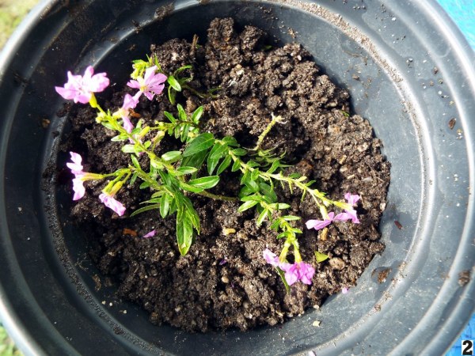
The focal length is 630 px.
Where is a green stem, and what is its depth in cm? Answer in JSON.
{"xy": [286, 179], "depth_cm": 17.9}
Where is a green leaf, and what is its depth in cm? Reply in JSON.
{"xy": [184, 233], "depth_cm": 17.6}
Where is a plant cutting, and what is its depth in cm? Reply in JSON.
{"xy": [205, 161], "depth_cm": 19.3}
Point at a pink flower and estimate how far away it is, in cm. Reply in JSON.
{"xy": [83, 85], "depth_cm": 15.4}
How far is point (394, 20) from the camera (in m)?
0.18
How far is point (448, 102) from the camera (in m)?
0.17
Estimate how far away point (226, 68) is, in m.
0.20
